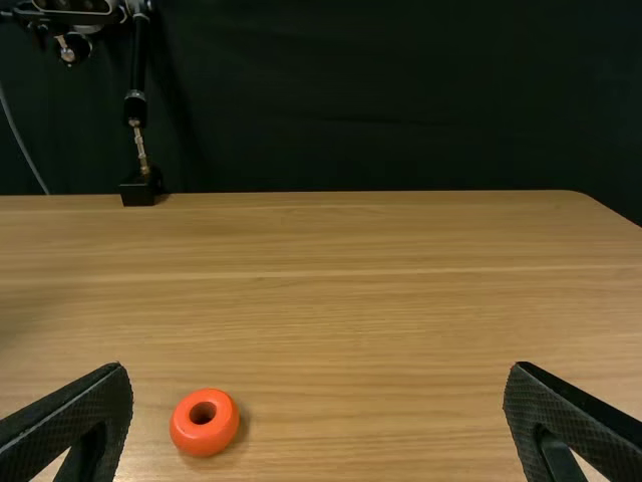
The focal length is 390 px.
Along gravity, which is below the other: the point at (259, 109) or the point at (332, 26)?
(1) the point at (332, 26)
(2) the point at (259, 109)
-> 2
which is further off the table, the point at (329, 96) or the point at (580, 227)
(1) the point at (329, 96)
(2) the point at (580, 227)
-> 1
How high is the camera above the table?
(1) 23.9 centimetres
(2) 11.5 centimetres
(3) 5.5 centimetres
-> 1
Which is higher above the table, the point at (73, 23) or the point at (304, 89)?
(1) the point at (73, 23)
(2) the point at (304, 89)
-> 1
